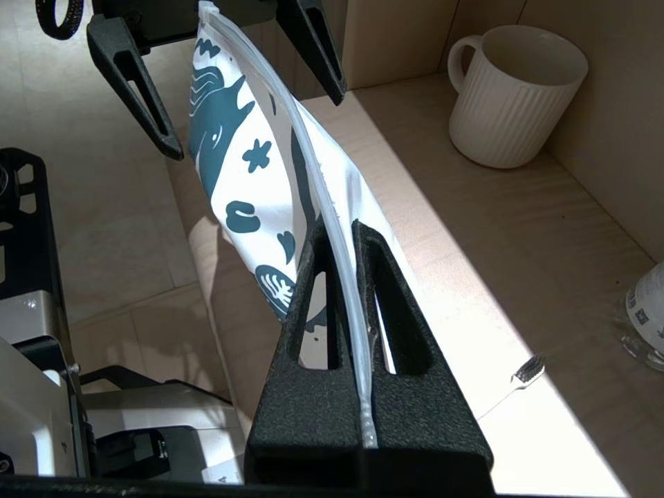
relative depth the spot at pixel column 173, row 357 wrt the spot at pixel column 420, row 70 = 0.54 m
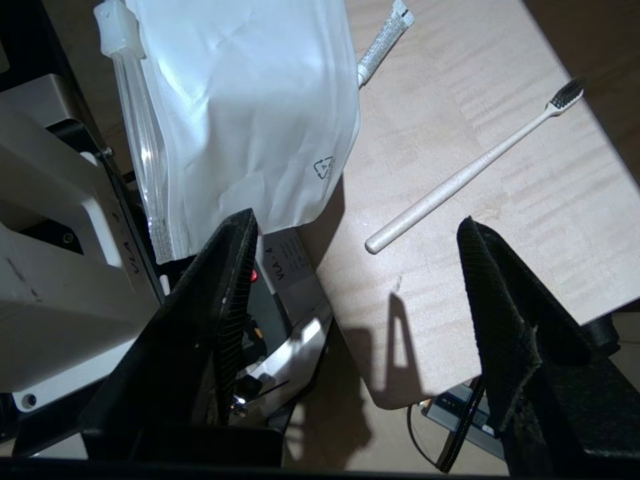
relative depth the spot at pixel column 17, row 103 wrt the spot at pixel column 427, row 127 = 0.11 m
